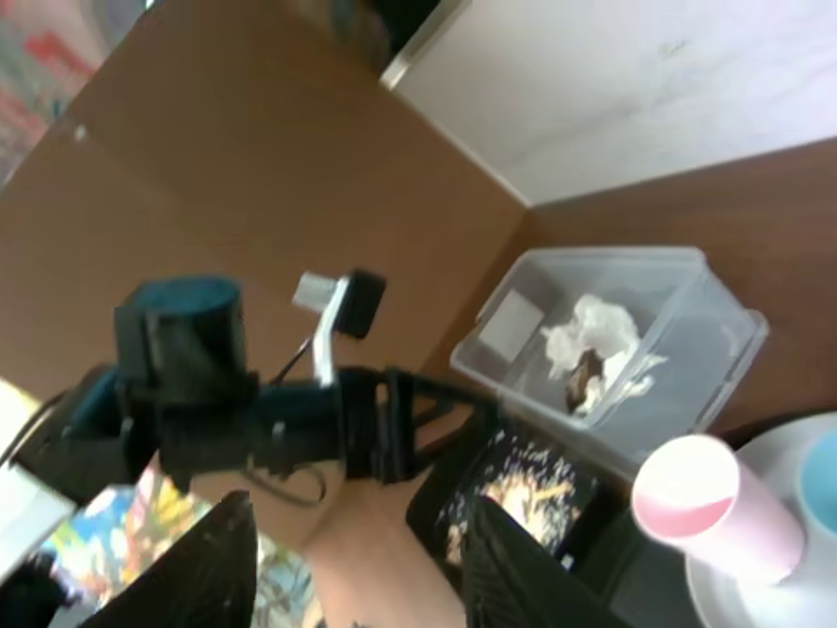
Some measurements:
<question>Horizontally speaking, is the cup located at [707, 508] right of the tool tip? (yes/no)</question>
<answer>yes</answer>
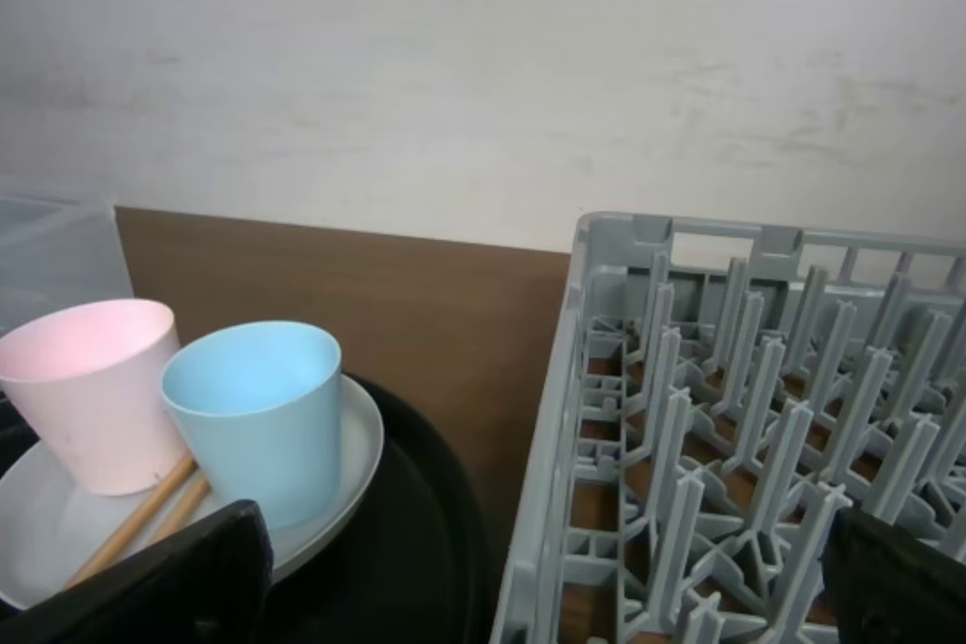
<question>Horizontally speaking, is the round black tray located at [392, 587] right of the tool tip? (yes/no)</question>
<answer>no</answer>
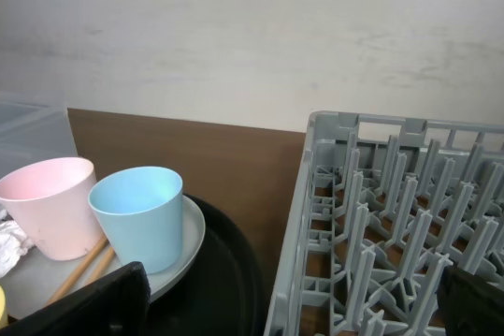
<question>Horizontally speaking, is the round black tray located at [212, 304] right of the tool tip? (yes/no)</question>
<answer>no</answer>
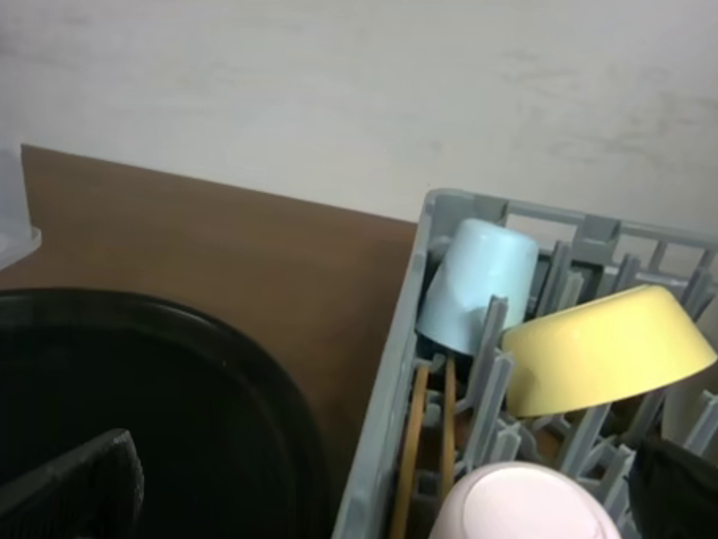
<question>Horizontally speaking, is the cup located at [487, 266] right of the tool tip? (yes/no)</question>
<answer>yes</answer>
